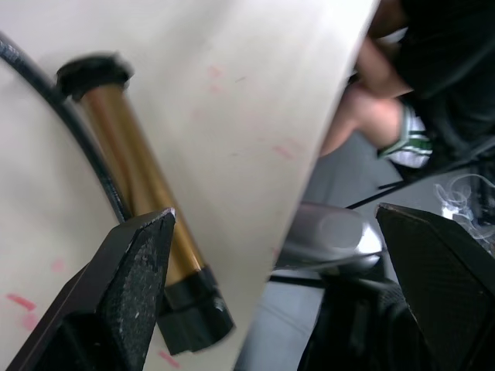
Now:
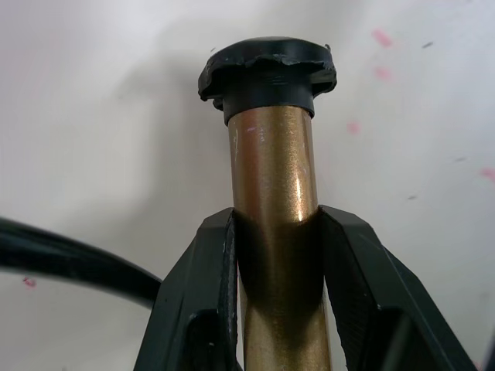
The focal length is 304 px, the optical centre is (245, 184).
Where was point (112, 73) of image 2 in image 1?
[51, 53]
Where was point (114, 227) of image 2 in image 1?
[47, 141]
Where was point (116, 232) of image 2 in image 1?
[48, 144]
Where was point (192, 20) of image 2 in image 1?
[106, 33]
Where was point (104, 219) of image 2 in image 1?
[40, 136]
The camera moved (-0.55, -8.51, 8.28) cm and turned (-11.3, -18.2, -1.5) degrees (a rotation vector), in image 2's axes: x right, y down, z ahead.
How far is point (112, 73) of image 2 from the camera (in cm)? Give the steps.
In image 1: (51, 53)
Lens distortion: small
Without the rotation = (51, 53) rotated by (11.3, 18.2, 1.5) degrees = (159, -5)
Shift in y = -5 - 73 = -78 px
Pixels from centre = -5 - 184 = -189 px
Depth = (focal length * move down - pixels from centre * move ahead) / shift = (304 * (-8.51) - (-189) * 8.28) / (-78) = (-2587.04 - (-1564.92)) / (-78) = -1022.12 / (-78) = 13.1 cm
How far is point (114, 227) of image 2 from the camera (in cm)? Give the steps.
In image 1: (47, 141)
Lens distortion: small
Without the rotation = (47, 141) rotated by (11.3, 18.2, 1.5) degrees = (161, 84)
Shift in y = 84 - 227 = -143 px
Pixels from centre = 84 - 184 = -100 px
Depth = (focal length * move down - pixels from centre * move ahead) / shift = (304 * (-8.51) - (-100) * 8.28) / (-143) = (-2587.04 - (-828)) / (-143) = -1759.04 / (-143) = 12.3 cm
